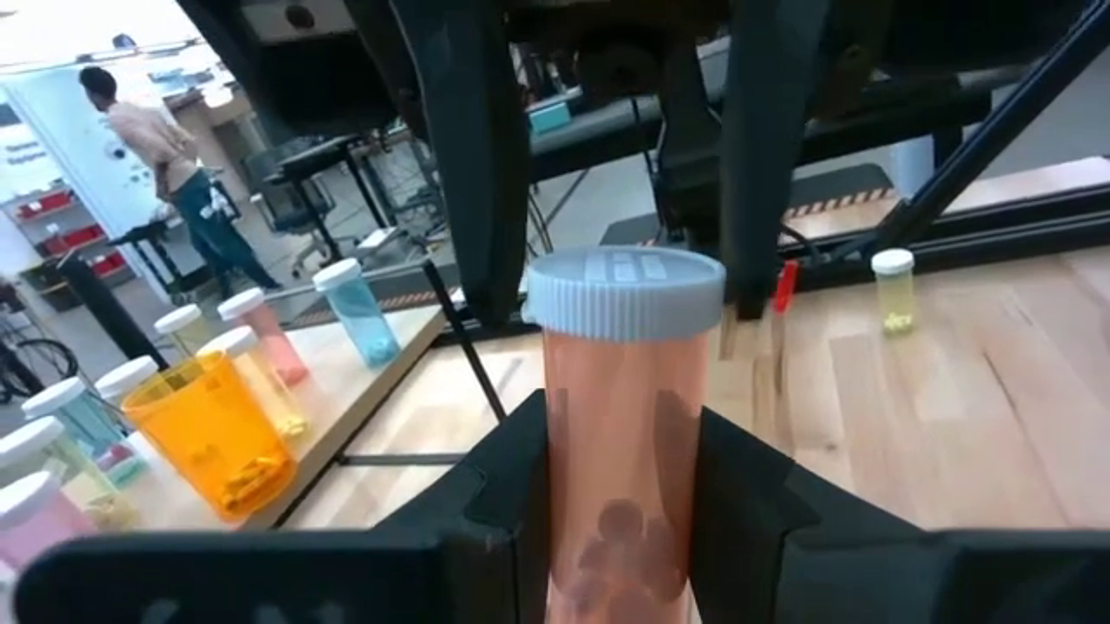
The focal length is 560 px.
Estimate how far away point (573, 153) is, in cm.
83.8
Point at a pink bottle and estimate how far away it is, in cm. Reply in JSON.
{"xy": [245, 309], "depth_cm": 33.6}
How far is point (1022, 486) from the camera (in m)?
0.290
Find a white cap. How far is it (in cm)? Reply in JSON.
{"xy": [611, 293], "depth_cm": 7.5}
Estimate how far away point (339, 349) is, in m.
0.382
